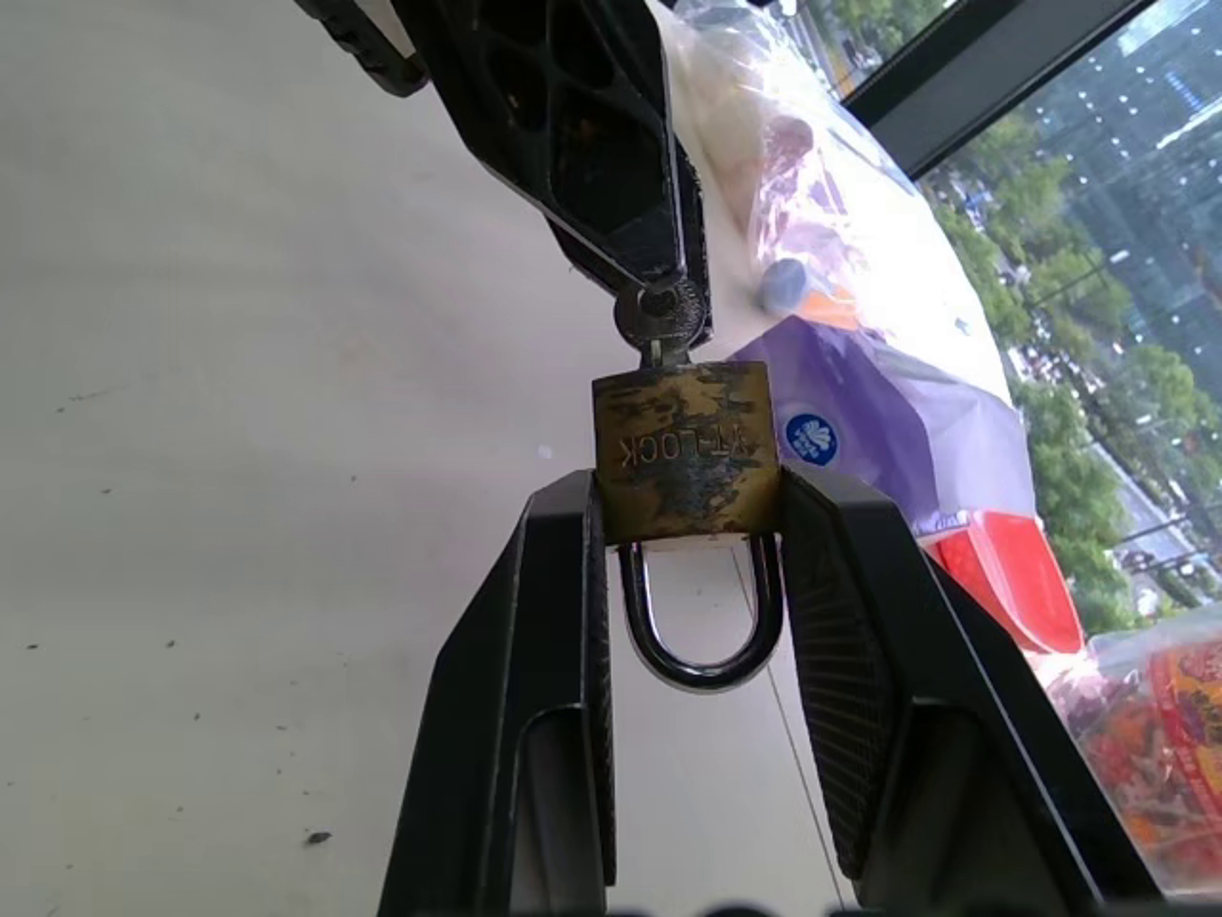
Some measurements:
Q: Before I do anything, I need to know how wide the brass padlock near [684, 440] is. Tell me briefly.
A: Around 23 mm across.
